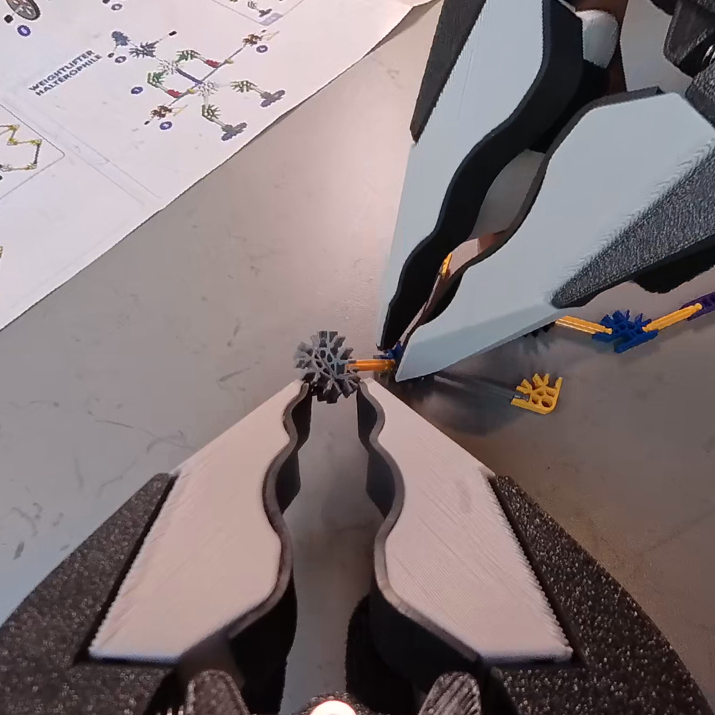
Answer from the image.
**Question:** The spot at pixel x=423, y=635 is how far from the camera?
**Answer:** roughly 6.3cm

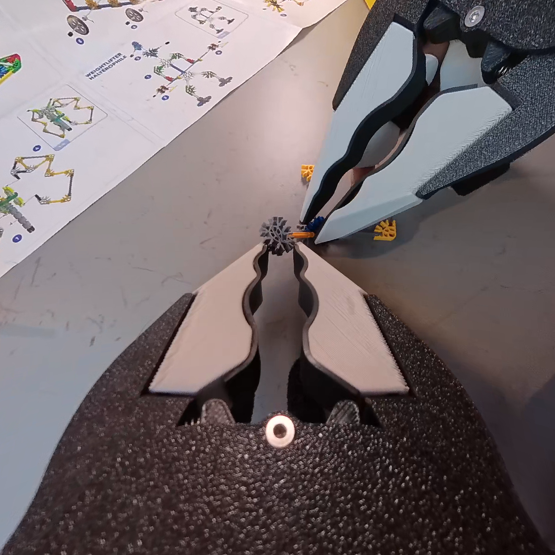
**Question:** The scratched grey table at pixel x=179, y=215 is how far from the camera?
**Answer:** roughly 19.0cm

